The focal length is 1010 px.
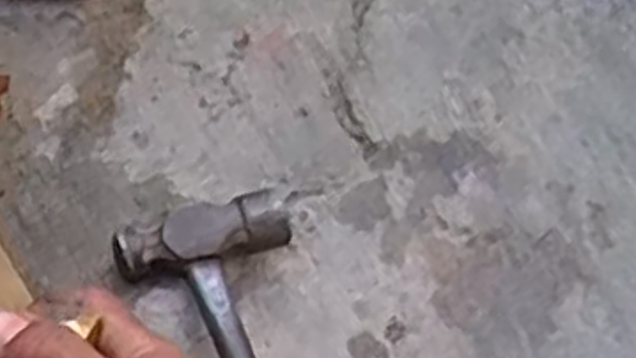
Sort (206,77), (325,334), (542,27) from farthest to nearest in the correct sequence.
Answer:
(542,27) > (206,77) > (325,334)

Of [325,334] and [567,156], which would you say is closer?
[325,334]

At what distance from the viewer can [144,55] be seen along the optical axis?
28.45 inches

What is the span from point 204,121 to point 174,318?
0.15 meters

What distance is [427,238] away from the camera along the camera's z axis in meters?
0.67

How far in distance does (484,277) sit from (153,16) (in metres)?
0.31

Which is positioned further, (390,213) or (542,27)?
(542,27)

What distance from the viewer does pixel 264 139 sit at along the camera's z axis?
680mm

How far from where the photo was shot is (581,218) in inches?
26.87

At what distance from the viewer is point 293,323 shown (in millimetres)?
637

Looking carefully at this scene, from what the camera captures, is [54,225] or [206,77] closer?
[54,225]

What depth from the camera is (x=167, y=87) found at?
2.302ft

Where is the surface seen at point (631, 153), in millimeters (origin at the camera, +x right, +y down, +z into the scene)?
(220, -18, 714)

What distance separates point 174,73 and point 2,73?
0.13 m

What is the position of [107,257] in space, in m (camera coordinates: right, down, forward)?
(-0.130, 0.049, 0.617)

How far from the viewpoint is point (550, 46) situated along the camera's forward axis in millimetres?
773

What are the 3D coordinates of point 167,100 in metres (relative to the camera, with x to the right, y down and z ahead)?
(-0.105, -0.055, 0.695)

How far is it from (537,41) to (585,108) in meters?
0.07

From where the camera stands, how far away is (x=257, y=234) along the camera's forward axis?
60.8 centimetres

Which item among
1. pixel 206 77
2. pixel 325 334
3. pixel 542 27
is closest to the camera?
pixel 325 334

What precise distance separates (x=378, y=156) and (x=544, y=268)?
13.9 cm

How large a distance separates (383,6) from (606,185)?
8.97 inches

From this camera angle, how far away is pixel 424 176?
70.2 centimetres
